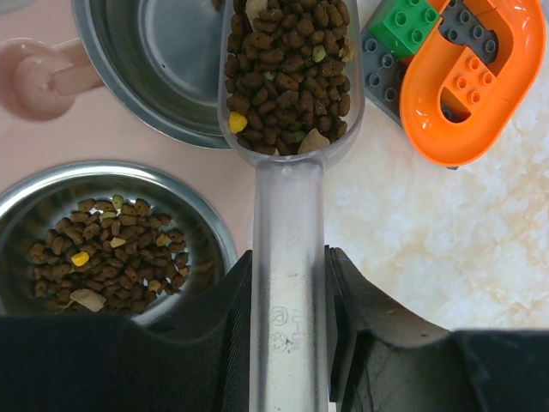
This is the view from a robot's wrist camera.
[request] As seen in the photo, which lies farther from the camera: the surface at (39,105) or the surface at (313,281)?
A: the surface at (313,281)
B: the surface at (39,105)
[reply] B: the surface at (39,105)
[request] As seen in the photo, which lies farther from the camera: the green brick near (401,21) or the pink feeder near (19,130)?
A: the green brick
B: the pink feeder
[reply] A: the green brick
[request] As seen in the photo, which lies farther from the camera: the orange toy near (473,77) or the surface at (334,122)?
A: the surface at (334,122)
B: the orange toy near (473,77)
[reply] B: the orange toy near (473,77)
[request] As seen in the photo, which lies farther from the camera: the surface at (393,181) or the surface at (17,154)?
A: the surface at (393,181)
B: the surface at (17,154)
[reply] A: the surface at (393,181)
[request] how far away is the surface at (441,189) from the camera in this shot
A: 0.064 m
B: 0.302 m
C: 0.139 m
[reply] B: 0.302 m
[request] The surface at (465,222) is how far from the camera?
A: 0.119 m
B: 0.513 m
C: 0.194 m
D: 0.315 m
[reply] D: 0.315 m
